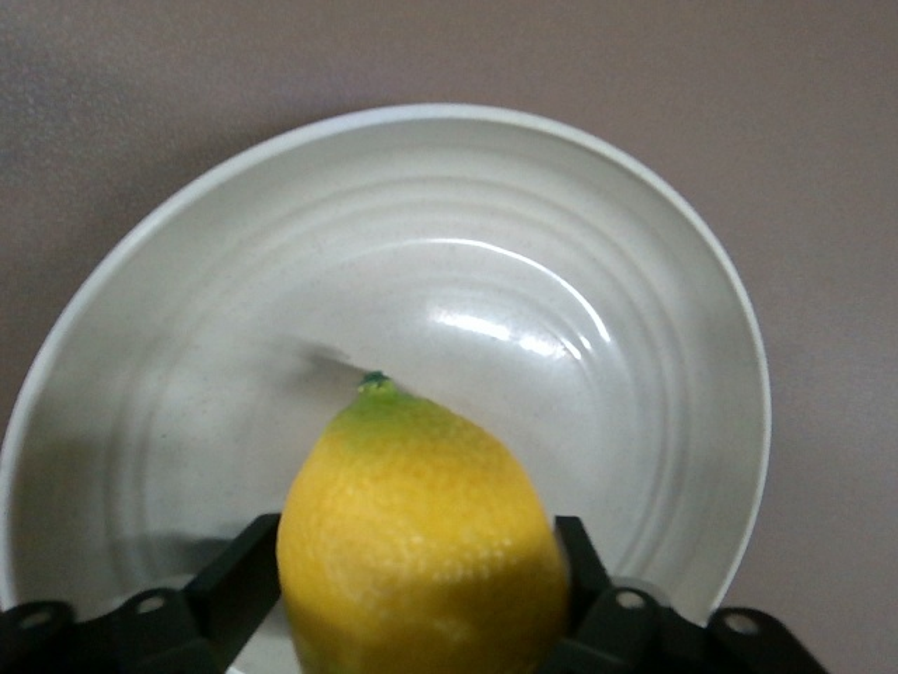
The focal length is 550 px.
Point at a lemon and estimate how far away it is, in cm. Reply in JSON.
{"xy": [421, 532], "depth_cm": 9.7}
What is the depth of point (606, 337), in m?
0.159
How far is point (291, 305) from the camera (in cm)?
13.0
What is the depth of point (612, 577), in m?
0.180
